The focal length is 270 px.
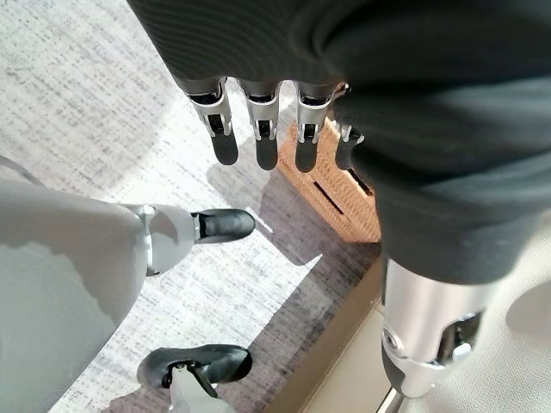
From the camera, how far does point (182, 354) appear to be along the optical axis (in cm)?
49.3

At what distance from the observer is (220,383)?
523 mm

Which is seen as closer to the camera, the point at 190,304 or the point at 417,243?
the point at 417,243

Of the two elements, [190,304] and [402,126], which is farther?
[190,304]

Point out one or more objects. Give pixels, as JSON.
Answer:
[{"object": "wicker basket", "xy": [345, 186]}]

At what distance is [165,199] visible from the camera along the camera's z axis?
530 mm

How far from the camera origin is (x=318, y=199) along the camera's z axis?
1.860 ft

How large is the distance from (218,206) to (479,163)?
53.9cm

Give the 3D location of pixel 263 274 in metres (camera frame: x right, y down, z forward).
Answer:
(-0.039, 0.117, 0.574)

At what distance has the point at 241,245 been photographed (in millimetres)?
565

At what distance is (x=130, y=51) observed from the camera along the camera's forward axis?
0.535 meters

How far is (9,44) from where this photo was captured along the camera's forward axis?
47.8 centimetres

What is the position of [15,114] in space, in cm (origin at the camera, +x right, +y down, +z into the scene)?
(-47.2, -18.9, 47.2)

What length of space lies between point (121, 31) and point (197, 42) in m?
0.637

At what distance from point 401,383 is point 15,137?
2.185 feet

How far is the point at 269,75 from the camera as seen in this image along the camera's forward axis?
0.082m

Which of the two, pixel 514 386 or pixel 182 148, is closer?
pixel 514 386

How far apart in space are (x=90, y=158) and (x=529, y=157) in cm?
61.0
